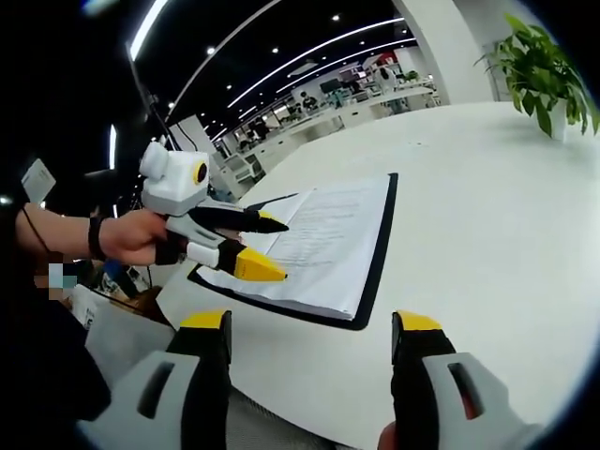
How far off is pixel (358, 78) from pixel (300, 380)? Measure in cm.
541.8 centimeters or so.
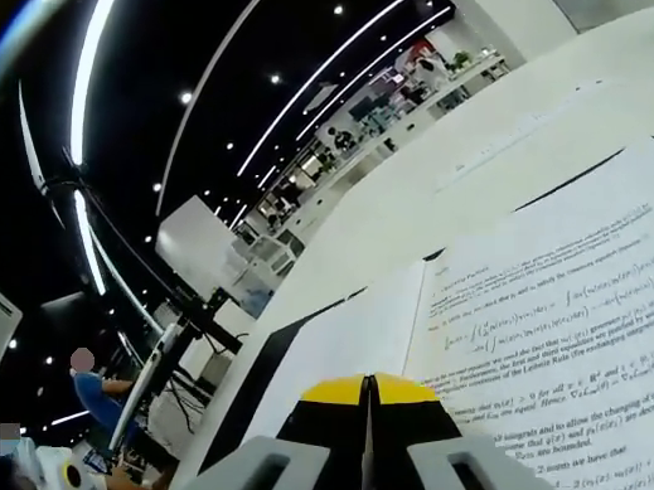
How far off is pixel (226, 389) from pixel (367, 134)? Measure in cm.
553.2 centimeters or so.
